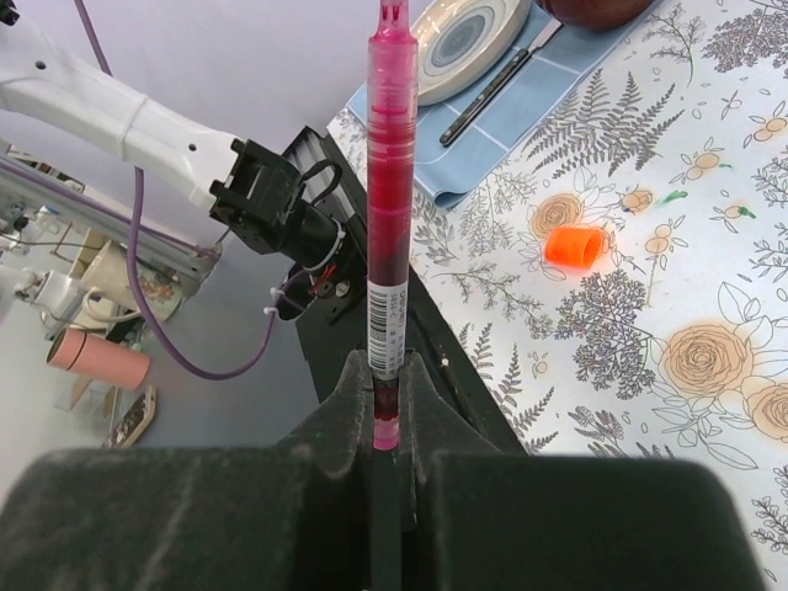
Q1. Would the orange cap at (573, 246) go between two walls 1.1 cm apart? (yes/no)
A1. No.

Q2. Which is nearer to us in this shot, the orange cap at (573, 246) or the pink pen at (392, 85)? Tell me briefly.
A2. The pink pen, by the look of it.

Q3. Please tell me how long the orange cap at (573, 246) is. (in centimeters) Tell me briefly.
A3. 3.5 cm or so.

